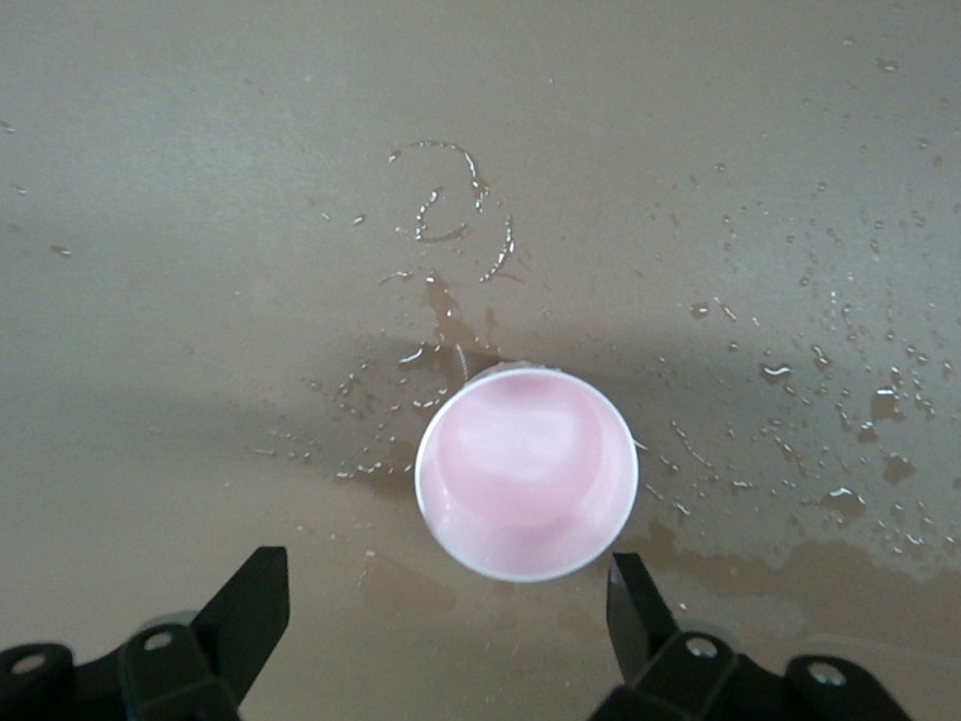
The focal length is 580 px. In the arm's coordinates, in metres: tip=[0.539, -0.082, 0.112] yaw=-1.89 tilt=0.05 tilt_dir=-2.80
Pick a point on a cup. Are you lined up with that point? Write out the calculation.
Cup: pixel (526, 469)
Spot straight below the gripper: (453, 513)
Error right in the picture ≈ 0.033 m
Error up in the picture ≈ 0.000 m
Picture right, in the arm's axes = (cos(yaw), sin(yaw)) = (cos(-1.89), sin(-1.89)) = (-0.314, -0.949)
Picture up, in the arm's axes = (-sin(yaw), cos(yaw)) = (0.949, -0.314)
Move = error right × picture right + error up × picture up = 0.033 × (-0.314, -0.949) + 0.000 × (0.949, -0.314) = (-0.010, -0.031) m
New position = tip + move = (0.539, -0.082) + (-0.010, -0.031) = (0.529, -0.113) m
Distance to move = √((-0.010)² + (-0.031)²) = 0.033 m
Lined up (within 0.02 m)? 0.033 ≥ 0.02, so no
